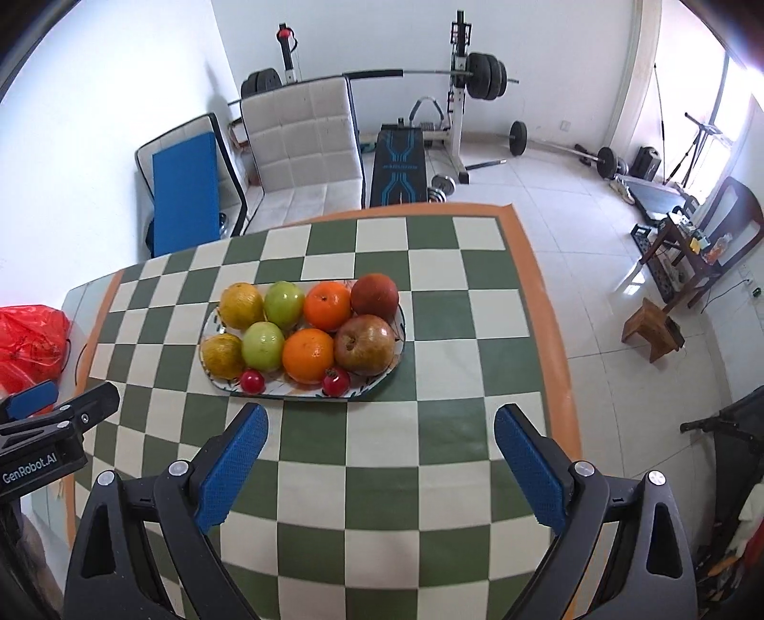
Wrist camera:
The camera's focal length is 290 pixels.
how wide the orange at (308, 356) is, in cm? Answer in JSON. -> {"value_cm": 5.9}
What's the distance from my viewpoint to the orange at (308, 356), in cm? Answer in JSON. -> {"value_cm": 30.6}
